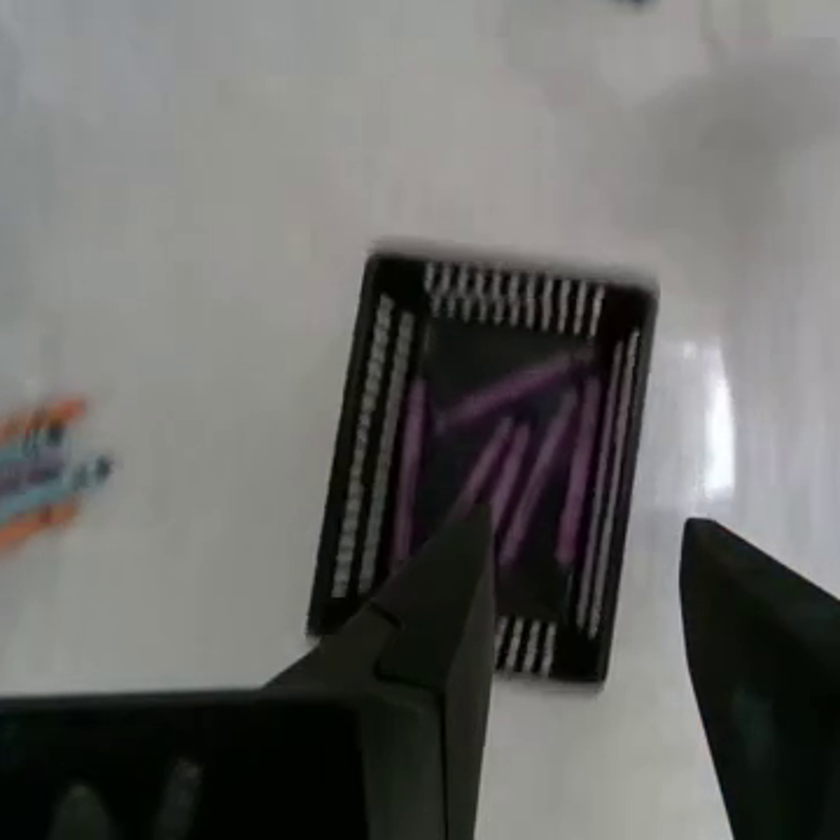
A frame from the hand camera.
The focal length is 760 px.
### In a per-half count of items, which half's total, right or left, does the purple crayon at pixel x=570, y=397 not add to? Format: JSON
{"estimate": "left"}

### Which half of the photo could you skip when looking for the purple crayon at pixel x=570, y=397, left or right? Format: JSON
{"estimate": "left"}

